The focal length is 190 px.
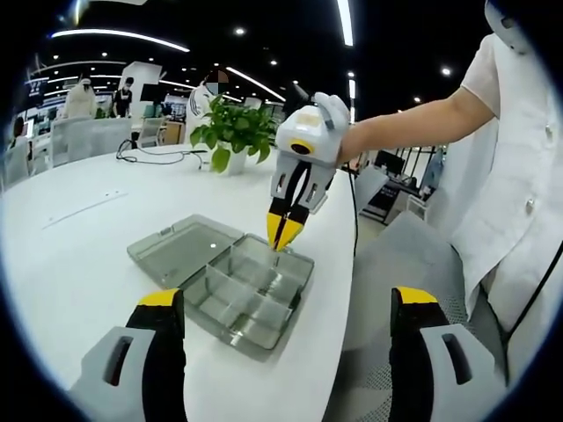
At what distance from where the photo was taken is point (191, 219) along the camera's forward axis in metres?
0.307

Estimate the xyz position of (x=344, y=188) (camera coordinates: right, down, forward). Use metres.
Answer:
(0.334, -0.121, 1.011)

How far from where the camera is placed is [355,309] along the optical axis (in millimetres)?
260

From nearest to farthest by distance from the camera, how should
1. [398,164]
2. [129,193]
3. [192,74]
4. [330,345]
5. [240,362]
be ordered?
[240,362] < [330,345] < [129,193] < [398,164] < [192,74]

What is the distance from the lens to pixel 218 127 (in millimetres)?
593

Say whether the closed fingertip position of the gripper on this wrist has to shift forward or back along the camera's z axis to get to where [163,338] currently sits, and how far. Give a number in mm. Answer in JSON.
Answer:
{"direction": "back", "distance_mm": 65}

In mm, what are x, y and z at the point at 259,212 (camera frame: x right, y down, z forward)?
(-67, 6, 469)

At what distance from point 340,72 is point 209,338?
464.3cm

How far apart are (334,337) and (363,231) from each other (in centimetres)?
241.8

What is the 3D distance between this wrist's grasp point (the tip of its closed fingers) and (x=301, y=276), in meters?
0.159

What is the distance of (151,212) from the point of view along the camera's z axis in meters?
0.332

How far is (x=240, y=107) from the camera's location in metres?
0.624

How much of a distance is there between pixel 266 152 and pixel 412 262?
23.98 inches

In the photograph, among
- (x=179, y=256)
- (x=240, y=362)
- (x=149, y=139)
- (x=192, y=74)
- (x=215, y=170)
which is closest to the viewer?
(x=240, y=362)

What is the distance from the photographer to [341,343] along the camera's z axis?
18.6 centimetres

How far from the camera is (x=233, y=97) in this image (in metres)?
4.725

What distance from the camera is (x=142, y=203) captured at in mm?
347

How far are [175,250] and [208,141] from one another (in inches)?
19.42

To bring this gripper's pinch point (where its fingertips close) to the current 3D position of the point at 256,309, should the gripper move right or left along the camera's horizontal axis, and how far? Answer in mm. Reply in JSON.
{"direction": "left", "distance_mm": 40}

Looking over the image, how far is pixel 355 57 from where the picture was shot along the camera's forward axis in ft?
8.202

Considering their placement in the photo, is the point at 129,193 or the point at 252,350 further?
the point at 129,193

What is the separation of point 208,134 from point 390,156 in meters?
3.346

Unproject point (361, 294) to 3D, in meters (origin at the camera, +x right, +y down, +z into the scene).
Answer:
(0.132, 0.147, 0.280)

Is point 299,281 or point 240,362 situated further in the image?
point 299,281

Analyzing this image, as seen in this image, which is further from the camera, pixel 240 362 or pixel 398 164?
pixel 398 164

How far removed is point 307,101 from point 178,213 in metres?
2.013

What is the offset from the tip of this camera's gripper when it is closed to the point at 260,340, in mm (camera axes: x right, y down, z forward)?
(-31, 90, 56)
